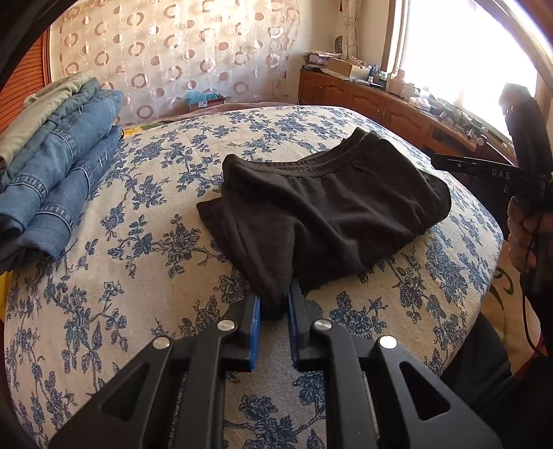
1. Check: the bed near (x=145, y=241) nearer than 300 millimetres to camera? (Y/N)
Y.
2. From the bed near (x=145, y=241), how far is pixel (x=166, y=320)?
The real-world distance between the bed near (x=145, y=241) and pixel (x=166, y=320) is approximately 70 millimetres.
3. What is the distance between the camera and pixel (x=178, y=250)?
Pixel (x=178, y=250) lies at roughly 144 millimetres from the camera.
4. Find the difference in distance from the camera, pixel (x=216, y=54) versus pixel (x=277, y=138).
Subtracting the depth of pixel (x=277, y=138) from that of pixel (x=216, y=54) gives 1081 millimetres.
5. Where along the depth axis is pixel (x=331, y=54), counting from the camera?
The distance from the camera to pixel (x=331, y=54) is 1474 millimetres.
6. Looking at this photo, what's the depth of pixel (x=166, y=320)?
The scene depth at pixel (x=166, y=320) is 109 millimetres.
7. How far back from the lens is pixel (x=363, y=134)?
Measured from the camera, pixel (x=363, y=134) is 204 millimetres away.
